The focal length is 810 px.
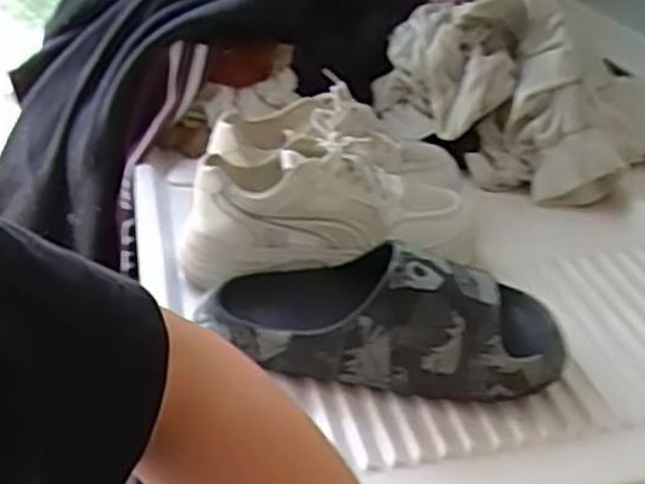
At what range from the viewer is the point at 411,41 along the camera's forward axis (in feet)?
2.811

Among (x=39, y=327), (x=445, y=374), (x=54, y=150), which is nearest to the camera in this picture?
(x=39, y=327)

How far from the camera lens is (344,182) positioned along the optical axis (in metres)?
0.642

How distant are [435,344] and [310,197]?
160 millimetres

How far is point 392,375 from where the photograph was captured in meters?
0.539

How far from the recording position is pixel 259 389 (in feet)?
0.993

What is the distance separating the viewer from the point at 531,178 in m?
0.821

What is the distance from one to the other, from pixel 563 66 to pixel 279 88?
0.982 ft

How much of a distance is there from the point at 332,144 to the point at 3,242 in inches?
17.25

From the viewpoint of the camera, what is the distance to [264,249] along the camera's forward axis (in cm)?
63.1

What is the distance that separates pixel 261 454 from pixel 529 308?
1.166 ft

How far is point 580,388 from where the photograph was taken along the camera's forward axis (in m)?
0.556

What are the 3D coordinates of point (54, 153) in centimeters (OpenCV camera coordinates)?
(-31.1, -10.2, 93.4)

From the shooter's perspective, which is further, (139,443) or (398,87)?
(398,87)

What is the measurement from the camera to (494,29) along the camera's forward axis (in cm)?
84.8

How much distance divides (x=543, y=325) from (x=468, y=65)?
32.8 centimetres

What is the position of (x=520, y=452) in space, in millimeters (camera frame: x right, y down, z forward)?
(125, 133, 516)

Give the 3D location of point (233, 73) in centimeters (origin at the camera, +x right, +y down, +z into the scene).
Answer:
(-9.5, -18.0, 86.6)

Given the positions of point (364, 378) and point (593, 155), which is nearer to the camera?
point (364, 378)

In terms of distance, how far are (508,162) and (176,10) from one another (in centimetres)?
39.6

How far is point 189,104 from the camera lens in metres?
0.872

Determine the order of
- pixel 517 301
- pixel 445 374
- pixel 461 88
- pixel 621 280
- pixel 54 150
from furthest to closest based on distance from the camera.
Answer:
pixel 54 150, pixel 461 88, pixel 621 280, pixel 517 301, pixel 445 374

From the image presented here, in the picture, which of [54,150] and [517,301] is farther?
[54,150]
